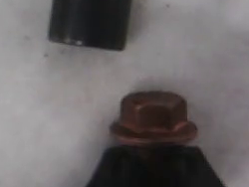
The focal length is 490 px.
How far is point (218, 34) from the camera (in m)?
0.129
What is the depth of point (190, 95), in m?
0.128
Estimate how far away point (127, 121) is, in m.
0.113
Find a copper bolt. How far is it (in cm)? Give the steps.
Pixel: (154, 117)
Endpoints: (119, 117), (187, 117)
Size in the image = 187 - 119 = 68 px
Actual size ≈ 1.6 cm
Distance = focal length · actual size / size in the image = 490 · 1.6 / 68 = 11.5 cm
